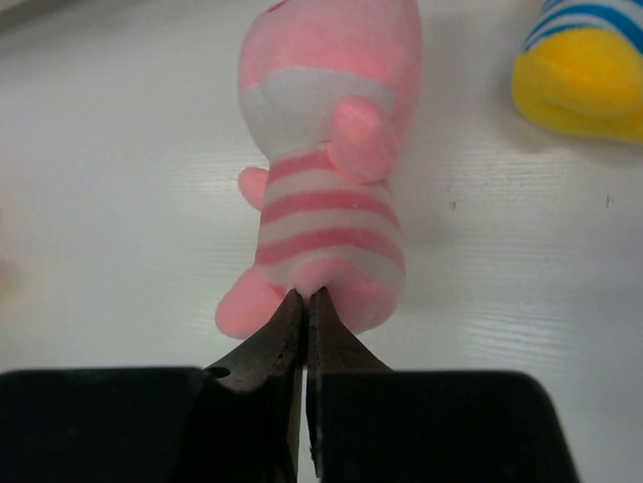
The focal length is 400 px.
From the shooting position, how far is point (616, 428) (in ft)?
0.813

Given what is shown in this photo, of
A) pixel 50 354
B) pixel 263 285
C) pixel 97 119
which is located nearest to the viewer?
pixel 263 285

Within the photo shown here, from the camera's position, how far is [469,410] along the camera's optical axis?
32mm

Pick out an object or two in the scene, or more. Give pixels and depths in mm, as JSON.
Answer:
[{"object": "pink striped toy", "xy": [326, 201], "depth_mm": 158}]

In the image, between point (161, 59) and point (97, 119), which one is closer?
point (161, 59)

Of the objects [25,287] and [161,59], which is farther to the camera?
[25,287]

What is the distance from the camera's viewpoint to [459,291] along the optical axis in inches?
10.55

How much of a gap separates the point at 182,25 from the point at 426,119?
203 mm

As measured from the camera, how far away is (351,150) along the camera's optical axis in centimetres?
15.5

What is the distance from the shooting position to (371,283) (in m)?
0.152

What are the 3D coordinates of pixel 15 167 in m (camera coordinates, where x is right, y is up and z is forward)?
(-0.287, 0.071, 0.365)

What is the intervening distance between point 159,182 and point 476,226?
24.7cm

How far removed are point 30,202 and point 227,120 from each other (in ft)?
0.705

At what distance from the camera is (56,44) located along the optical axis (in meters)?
0.340

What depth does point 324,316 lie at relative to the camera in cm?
10.9

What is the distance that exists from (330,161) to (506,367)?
0.640ft

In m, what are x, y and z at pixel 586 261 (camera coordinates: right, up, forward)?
(0.165, -0.011, 0.246)

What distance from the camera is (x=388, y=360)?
0.286m
